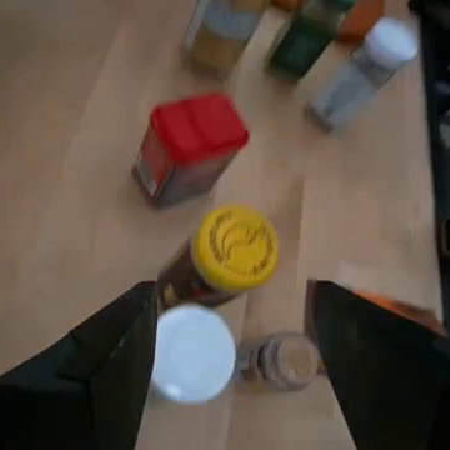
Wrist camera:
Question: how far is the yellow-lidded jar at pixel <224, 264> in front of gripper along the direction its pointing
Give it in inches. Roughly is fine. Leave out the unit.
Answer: 4

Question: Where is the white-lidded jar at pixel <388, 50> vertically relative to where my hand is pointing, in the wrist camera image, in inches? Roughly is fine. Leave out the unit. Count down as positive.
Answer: -3

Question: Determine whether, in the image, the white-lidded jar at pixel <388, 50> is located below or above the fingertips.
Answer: above

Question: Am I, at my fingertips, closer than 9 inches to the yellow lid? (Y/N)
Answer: Y

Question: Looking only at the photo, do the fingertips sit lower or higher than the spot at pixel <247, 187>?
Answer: lower

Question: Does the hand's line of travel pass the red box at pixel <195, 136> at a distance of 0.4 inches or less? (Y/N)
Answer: N

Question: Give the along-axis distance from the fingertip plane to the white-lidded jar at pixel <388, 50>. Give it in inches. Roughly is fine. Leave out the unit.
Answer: 11

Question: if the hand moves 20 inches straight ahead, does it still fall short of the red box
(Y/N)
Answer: N

